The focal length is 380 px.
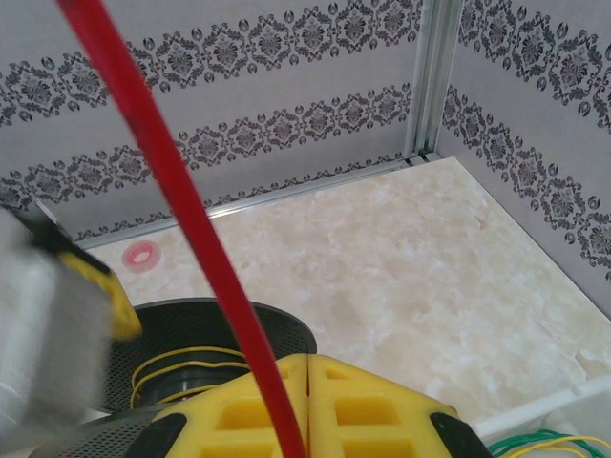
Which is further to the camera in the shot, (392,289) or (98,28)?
(392,289)

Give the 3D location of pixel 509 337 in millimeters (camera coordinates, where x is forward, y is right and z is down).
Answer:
(402, 220, 113)

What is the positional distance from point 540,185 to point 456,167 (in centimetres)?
15.9

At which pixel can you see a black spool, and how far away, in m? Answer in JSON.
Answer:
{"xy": [205, 329], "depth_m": 0.270}

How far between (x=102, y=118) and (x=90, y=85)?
47 millimetres

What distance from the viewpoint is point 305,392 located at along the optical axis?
0.234 feet

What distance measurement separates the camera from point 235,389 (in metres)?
0.073

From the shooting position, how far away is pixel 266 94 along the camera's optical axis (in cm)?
54.8

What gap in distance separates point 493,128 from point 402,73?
6.53 inches

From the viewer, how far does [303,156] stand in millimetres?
644

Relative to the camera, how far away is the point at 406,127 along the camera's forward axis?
2.159 feet

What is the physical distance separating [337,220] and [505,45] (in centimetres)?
30.2

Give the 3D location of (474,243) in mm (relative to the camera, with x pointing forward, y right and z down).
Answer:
(493, 222, 14)

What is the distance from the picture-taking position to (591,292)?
1.379 feet

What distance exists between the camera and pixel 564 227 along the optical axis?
43.5cm

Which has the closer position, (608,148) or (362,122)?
(608,148)

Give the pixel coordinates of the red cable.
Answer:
[173,182]

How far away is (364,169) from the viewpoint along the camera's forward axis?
68.3 cm

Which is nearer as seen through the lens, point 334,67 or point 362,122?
point 334,67
